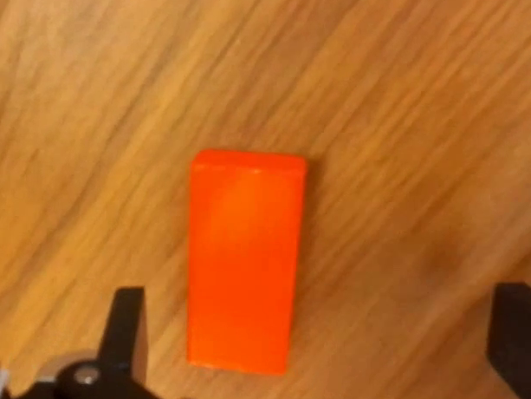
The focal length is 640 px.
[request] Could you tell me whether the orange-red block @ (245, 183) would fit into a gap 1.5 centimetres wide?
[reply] no
